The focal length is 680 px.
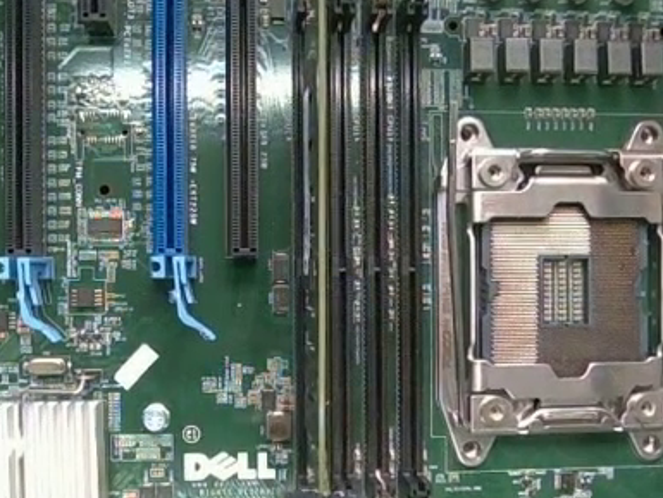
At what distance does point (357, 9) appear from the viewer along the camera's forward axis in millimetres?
197

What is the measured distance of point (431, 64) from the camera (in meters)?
0.206

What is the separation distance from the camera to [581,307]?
20.7cm

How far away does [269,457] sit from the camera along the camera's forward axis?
19.3cm

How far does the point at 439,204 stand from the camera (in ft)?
0.665

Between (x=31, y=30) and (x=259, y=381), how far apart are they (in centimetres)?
11.9

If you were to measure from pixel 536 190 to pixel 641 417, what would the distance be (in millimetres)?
74

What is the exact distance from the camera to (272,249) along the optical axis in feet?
0.646

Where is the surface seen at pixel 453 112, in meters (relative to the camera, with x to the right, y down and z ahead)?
(0.036, -0.040, 0.205)

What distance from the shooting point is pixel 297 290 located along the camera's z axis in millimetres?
196

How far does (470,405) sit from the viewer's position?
0.198 meters

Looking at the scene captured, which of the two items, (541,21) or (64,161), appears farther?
(541,21)

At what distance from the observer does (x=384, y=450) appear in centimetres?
19.5

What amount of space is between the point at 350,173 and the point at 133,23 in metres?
0.076

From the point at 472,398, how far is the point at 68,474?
0.116 metres

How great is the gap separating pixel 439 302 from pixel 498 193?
0.036m

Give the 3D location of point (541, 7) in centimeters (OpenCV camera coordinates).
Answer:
(6.3, -7.2, 21.2)

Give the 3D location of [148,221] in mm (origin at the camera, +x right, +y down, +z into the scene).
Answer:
(-52, -8, 192)
